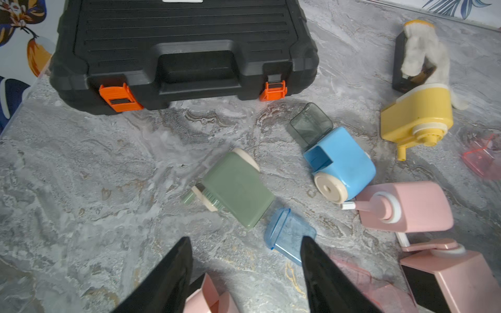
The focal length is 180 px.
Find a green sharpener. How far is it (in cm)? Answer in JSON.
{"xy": [238, 189], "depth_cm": 21.0}
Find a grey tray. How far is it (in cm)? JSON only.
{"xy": [310, 126], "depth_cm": 30.4}
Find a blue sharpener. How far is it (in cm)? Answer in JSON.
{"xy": [341, 162], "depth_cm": 23.3}
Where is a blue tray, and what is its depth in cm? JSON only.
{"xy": [287, 233], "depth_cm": 22.8}
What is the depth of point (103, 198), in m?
0.24
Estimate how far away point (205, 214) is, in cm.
25.0
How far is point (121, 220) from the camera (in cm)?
23.8
